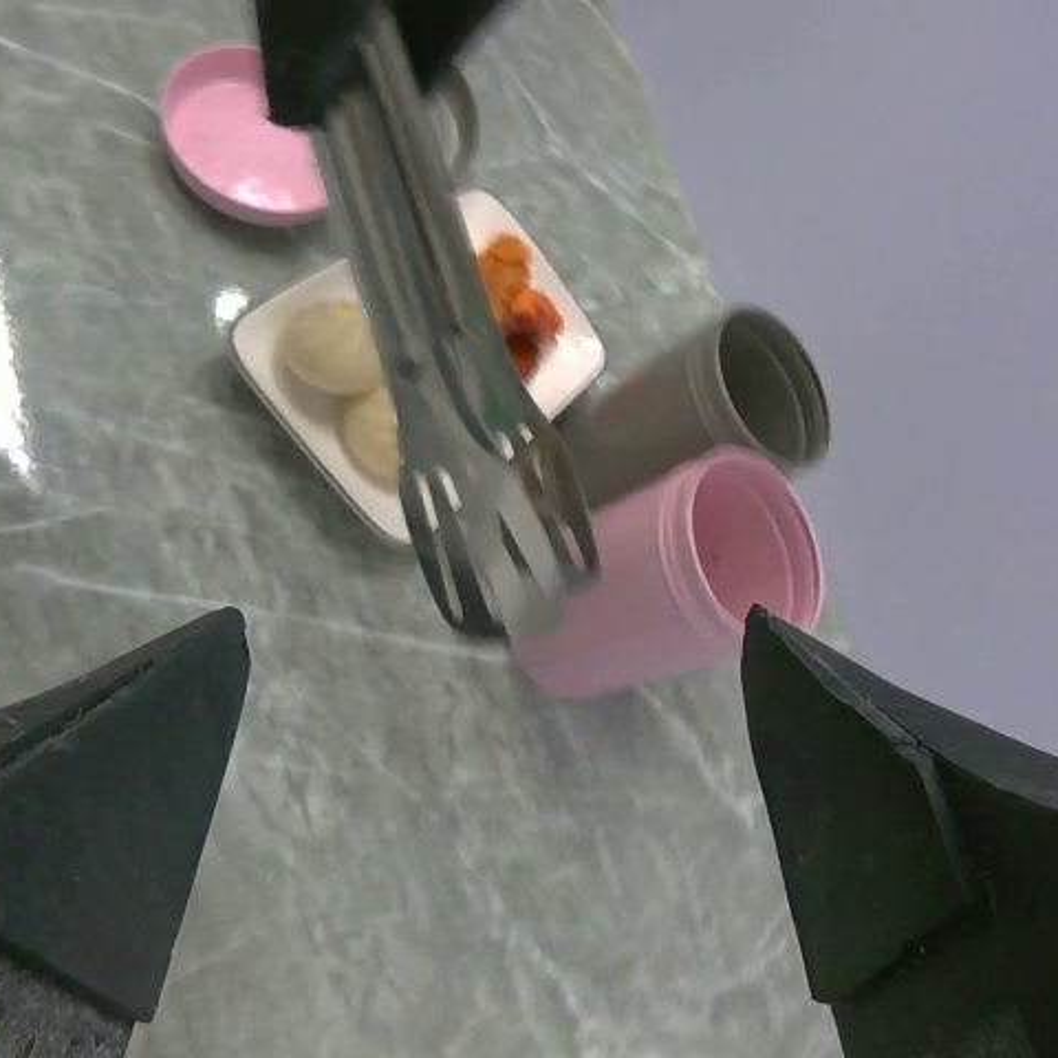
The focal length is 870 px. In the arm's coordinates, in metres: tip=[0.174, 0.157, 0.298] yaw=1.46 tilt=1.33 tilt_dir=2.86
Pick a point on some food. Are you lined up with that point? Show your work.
Food: pixel (514, 298)
Where the gripper would land if lowered straight down: (122, 783)
Error right in the picture ≈ 0.171 m
Error up in the picture ≈ 0.303 m
Picture right, in the arm's axes = (cos(yaw), sin(yaw)) = (cos(1.46), sin(1.46)) = (0.111, 0.994)
Picture up, in the arm's axes = (-sin(yaw), cos(yaw)) = (-0.994, 0.111)
Move = error right × picture right + error up × picture up = 0.171 × (0.111, 0.994) + 0.303 × (-0.994, 0.111) = (-0.282, 0.204) m
New position = tip + move = (0.174, 0.157) + (-0.282, 0.204) = (-0.108, 0.361) m
Distance to move = √((-0.282)² + 0.204²) = 0.348 m
Lined up (within 0.02 m)? 0.348 ≥ 0.02, so no
